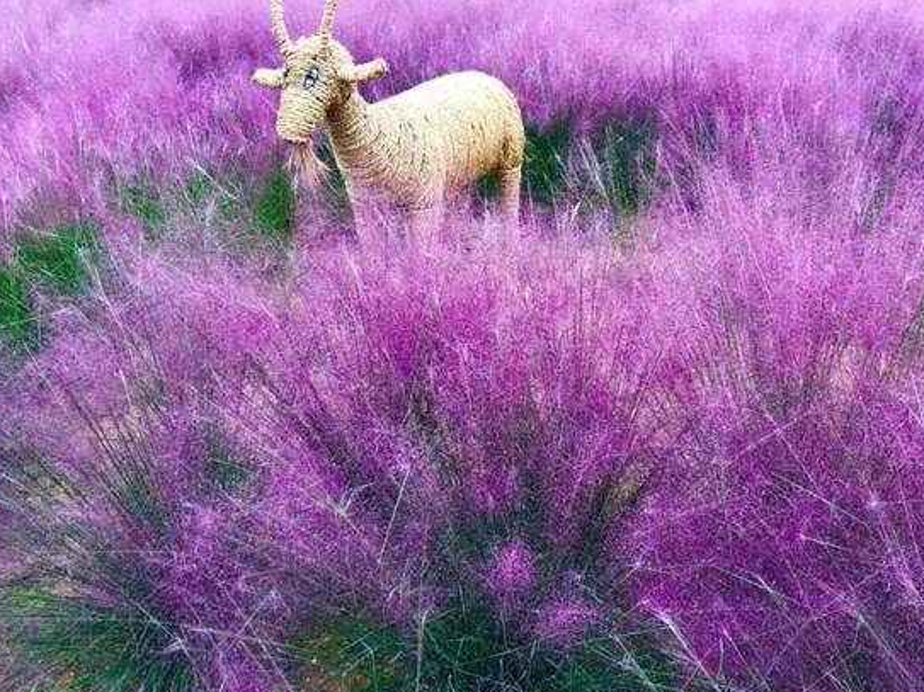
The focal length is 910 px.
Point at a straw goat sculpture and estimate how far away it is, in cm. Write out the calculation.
Pixel: (392, 128)
Edges: (259, 70), (518, 182)
Apparent span = sqrt((518 - 259)^2 + (182 - 70)^2) = 282 px
Actual span ≈ 100.0 cm
Distance from the camera = focal length * actual span / apparent span = 910 * 100.0 / 282 = 322.7 cm
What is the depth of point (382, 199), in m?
3.17
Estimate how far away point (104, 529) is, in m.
2.32
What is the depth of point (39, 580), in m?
2.38
